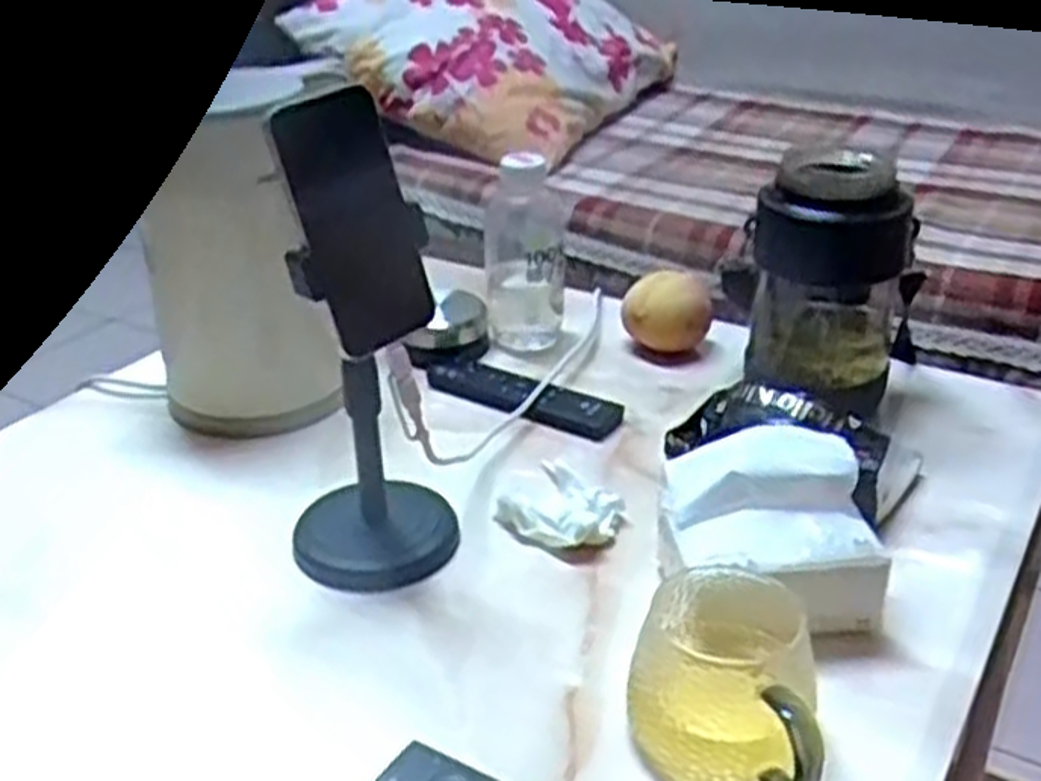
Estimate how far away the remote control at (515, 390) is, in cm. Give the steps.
Edges: (426, 368), (618, 426)
True span across the line of sight ≈ 16.4 cm
Span in pixels = √((618 - 426)² + (426 - 368)²) = 201 px
Focal length ≈ 1110 px
Distance = focal length · true span / span in pixels = 1110 · 16.4 / 201 = 90.6 cm
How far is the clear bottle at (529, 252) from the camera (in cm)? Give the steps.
Edges: (525, 151), (523, 354)
True span across the line of sight ≈ 17.9 cm
Span in pixels = √((525 - 523)² + (354 - 151)²) = 203 px
Distance = focal length · true span / span in pixels = 1110 · 17.9 / 203 = 97.9 cm
